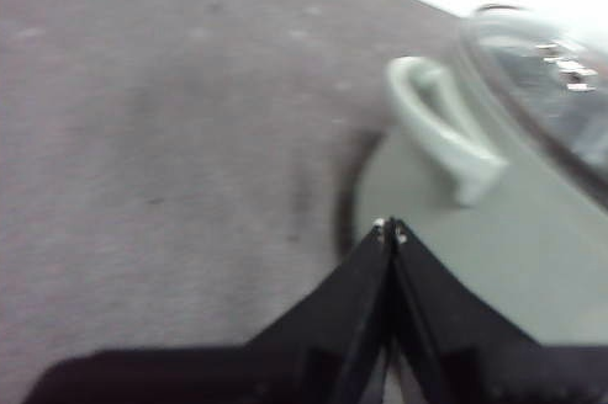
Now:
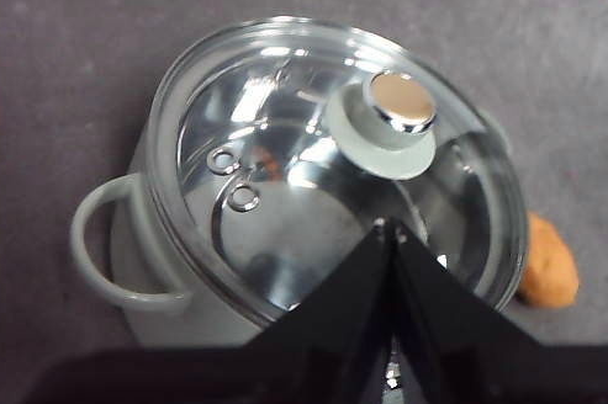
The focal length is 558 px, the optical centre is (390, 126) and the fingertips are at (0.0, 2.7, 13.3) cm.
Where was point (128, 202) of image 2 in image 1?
[430, 86]
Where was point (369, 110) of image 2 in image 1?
out of view
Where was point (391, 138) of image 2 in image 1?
out of view
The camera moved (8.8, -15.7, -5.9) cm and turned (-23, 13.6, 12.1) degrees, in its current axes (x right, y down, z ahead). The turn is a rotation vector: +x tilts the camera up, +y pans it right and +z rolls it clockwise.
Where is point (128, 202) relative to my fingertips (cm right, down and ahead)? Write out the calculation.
Match in image 1: (430, 86)
Lens distortion: small
Without the rotation = (430, 86) rotated by (23, -13.6, -12.1) degrees = (255, -155)
Shift in y = -155 - 202 = -357 px
Pixels from centre = -155 - 126 = -281 px
Depth = (focal length * move down - pixels from centre * move ahead) / shift = (558 * (-15.7) - (-281) * (-5.9)) / (-357) = (-8760.6 - 1657.9) / (-357) = -10418.5 / (-357) = 29.2 cm
Right of the camera ~ -13.5 cm
Down from the camera ~ 4.0 cm
Offset = (right, down, depth) - fingertips = (-13.5, 4.0, 29.2) - (0.0, 2.7, 13.3) = (-13.5, 1.3, 15.9) cm
Between the fingers? no
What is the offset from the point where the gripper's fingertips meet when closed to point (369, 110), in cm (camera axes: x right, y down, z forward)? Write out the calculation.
Match in image 1: out of view, so can't triangulate
Depth by eye ~ 29.8 cm
Right of the camera = (x - centre x) * depth / focal length = (369 - 390) * 29.8 / 558 = -1.1 cm
Down from the camera = (y - centre y) * depth / focal length = (110 - 126) * 29.8 / 558 = -0.9 cm
Offset = (right, down, depth) - fingertips = (-1.1, -0.9, 29.8) - (0.0, 2.7, 13.3) = (-1.1, -3.6, 16.5) cm
Between the fingers? no
